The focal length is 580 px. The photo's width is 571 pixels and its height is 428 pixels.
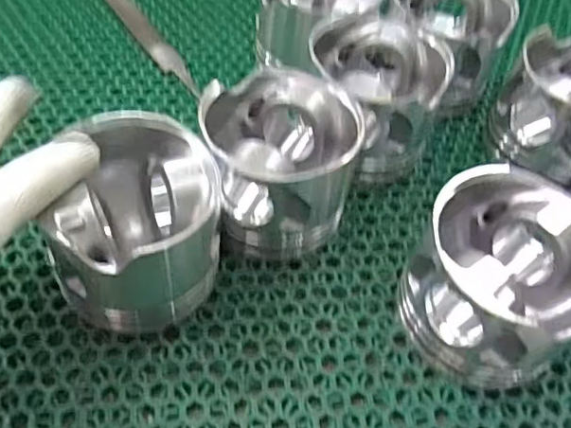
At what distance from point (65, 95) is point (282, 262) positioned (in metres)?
0.206

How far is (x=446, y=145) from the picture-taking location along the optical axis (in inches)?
16.61

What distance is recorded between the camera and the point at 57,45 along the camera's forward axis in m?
0.445

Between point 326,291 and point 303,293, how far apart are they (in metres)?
0.013

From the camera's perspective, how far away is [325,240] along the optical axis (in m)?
0.355

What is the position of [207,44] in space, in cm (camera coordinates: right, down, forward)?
(-6.3, -13.7, 46.5)

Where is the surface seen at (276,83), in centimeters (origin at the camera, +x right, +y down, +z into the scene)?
(-0.6, -7.6, 34.0)

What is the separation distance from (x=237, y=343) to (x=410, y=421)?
9.7cm

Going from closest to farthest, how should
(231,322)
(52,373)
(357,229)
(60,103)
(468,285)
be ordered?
(468,285), (52,373), (231,322), (357,229), (60,103)

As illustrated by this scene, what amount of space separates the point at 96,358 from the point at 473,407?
0.196 meters

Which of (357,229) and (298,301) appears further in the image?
(357,229)

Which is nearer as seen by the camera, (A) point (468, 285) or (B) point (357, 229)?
(A) point (468, 285)

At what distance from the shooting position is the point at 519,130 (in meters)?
0.383

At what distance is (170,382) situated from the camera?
0.293 metres

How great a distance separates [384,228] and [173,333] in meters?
0.147

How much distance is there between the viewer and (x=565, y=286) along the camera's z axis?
0.295 metres

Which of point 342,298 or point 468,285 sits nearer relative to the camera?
point 468,285

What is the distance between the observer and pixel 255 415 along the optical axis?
0.288m

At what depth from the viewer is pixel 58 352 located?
29.4cm

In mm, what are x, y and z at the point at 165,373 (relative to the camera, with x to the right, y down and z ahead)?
(-62, 82, 295)

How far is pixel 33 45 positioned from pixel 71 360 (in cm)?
26.8

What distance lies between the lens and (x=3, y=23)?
18.02 inches

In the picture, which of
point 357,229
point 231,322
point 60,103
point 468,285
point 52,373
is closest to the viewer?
point 468,285
